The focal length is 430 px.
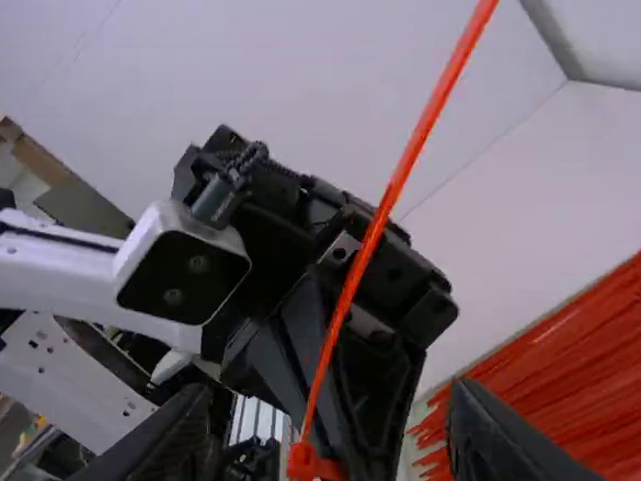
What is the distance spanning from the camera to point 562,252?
49.0cm

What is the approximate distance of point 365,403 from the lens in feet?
0.563

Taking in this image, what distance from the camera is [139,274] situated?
16.0 centimetres

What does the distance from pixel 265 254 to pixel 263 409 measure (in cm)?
52.3

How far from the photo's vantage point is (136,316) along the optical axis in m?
0.300

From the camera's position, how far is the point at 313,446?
13.4cm

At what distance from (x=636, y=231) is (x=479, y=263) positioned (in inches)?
7.38

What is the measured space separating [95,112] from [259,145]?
27.62 inches

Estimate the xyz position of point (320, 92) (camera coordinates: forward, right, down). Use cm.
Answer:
(73.6, 0.0, -25.2)

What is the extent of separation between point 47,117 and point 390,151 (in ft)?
1.970

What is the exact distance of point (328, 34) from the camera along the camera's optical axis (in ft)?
2.297

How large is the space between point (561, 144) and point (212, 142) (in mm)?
585

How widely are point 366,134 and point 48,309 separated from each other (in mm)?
589

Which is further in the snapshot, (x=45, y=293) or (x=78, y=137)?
(x=78, y=137)

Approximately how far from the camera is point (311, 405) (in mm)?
141

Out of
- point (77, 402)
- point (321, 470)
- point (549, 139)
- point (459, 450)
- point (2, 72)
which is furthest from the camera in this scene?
point (2, 72)

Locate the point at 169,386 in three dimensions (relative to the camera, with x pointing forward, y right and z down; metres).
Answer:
(1.140, -0.402, 0.388)

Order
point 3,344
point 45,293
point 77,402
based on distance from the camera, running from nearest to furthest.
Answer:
point 45,293, point 3,344, point 77,402

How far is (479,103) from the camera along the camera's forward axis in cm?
75.1

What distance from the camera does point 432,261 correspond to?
2.187ft

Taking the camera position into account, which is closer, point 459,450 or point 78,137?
point 459,450

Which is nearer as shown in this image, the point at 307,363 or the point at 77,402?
the point at 307,363

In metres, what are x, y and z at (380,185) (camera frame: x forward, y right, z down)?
(0.807, 0.113, -0.103)
